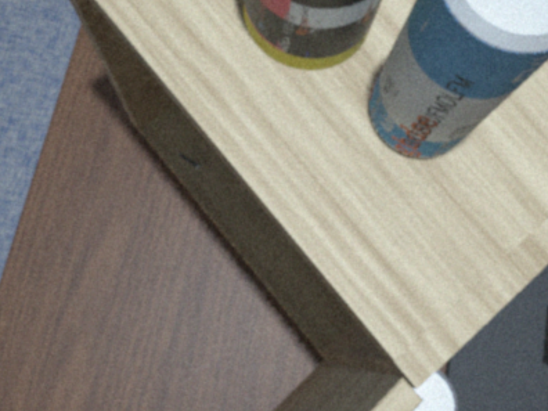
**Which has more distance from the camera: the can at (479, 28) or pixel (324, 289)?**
pixel (324, 289)

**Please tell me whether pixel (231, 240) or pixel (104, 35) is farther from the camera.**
pixel (231, 240)

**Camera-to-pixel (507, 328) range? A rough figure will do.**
25 in

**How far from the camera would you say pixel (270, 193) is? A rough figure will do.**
13 in

